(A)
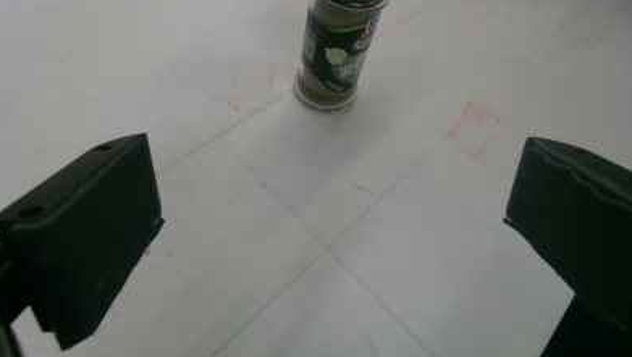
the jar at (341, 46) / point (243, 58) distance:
85 millimeters
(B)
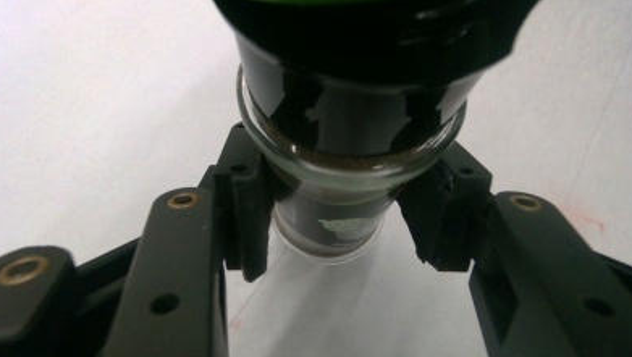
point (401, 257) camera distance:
146 millimeters
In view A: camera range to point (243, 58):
241 millimeters
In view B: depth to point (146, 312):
41 millimeters
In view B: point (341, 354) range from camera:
130 millimeters
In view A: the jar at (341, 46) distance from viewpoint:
187 millimeters
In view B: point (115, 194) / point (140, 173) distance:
14 millimeters
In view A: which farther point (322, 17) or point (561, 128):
point (561, 128)
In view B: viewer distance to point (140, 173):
161 millimeters
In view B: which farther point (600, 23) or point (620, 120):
point (600, 23)
